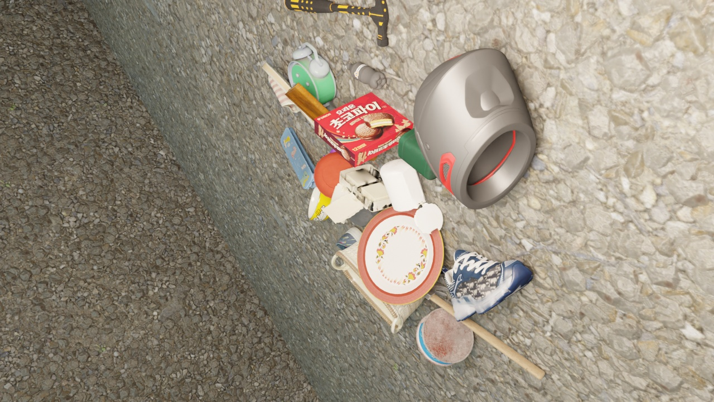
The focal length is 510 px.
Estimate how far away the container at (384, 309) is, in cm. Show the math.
Opposite edges: (334, 254), (409, 317)
Actual span ≈ 25.0 cm
Span in pixels = √((409 - 334)² + (317 - 254)²) = 98 px
Depth = focal length · actual span / span in pixels = 510 · 25.0 / 98 = 130.1 cm
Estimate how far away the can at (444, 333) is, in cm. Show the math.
Opposite edges: (420, 321), (467, 357)
Actual span ≈ 14.2 cm
Span in pixels = √((467 - 420)² + (357 - 321)²) = 59 px
Depth = focal length · actual span / span in pixels = 510 · 14.2 / 59 = 122.7 cm
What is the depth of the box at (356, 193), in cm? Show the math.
Opposite edges: (322, 209), (385, 188)
Actual span ≈ 15.5 cm
Span in pixels = √((385 - 322)² + (209 - 188)²) = 66 px
Depth = focal length · actual span / span in pixels = 510 · 15.5 / 66 = 119.8 cm
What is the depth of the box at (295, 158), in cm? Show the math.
Opposite edges: (284, 129), (313, 187)
Actual span ≈ 18.5 cm
Span in pixels = √((313 - 284)² + (187 - 129)²) = 65 px
Depth = focal length · actual span / span in pixels = 510 · 18.5 / 65 = 145.2 cm
